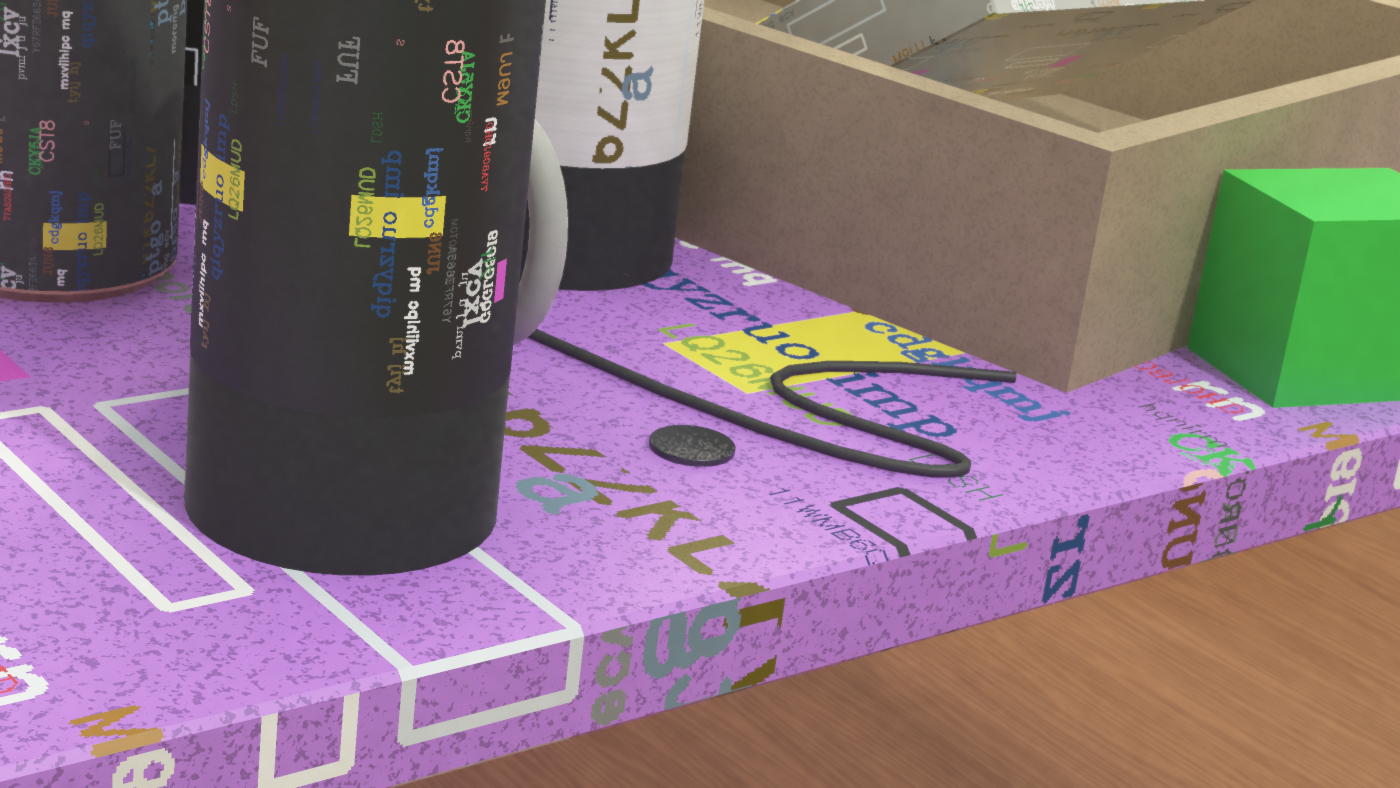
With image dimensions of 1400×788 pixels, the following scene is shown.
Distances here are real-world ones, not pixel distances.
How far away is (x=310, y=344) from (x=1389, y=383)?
362 mm

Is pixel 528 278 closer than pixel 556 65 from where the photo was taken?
Yes

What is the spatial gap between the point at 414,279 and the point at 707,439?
13.9 centimetres

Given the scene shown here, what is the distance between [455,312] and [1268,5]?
0.524 metres

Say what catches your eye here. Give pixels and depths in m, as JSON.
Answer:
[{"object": "block", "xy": [1304, 285], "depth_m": 0.725}]

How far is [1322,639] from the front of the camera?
203.7cm

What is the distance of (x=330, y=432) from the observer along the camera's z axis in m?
0.554

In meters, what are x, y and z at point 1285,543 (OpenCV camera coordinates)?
(0.526, 0.134, 2.208)

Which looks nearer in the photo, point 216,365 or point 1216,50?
point 216,365

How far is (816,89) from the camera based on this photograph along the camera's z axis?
30.24 inches

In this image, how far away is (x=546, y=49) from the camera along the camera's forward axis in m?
0.733

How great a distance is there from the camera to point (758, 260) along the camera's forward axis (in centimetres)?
79.9

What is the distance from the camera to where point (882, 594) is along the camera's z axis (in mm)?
618

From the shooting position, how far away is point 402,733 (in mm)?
536

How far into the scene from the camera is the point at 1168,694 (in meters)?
1.915

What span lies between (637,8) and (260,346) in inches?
8.81

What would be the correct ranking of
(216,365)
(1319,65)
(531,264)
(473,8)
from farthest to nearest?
(1319,65) → (531,264) → (216,365) → (473,8)

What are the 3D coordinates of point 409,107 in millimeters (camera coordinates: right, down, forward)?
(-62, -61, 528)
